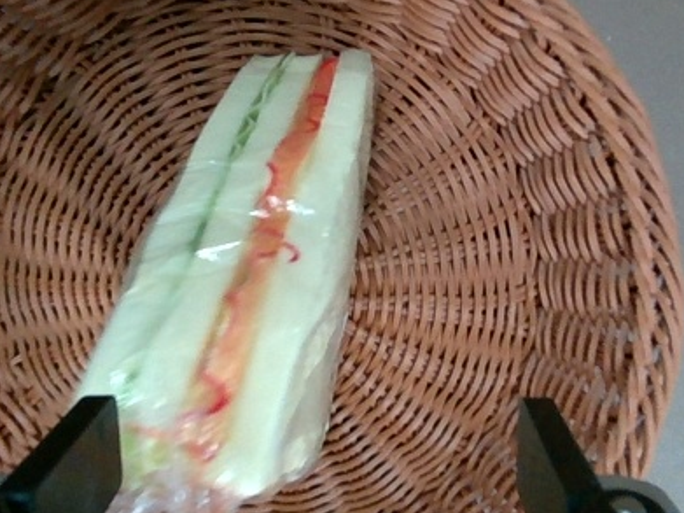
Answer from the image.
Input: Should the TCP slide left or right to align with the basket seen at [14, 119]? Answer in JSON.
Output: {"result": "left"}
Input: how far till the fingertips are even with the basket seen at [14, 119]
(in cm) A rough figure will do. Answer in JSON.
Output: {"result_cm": 11}
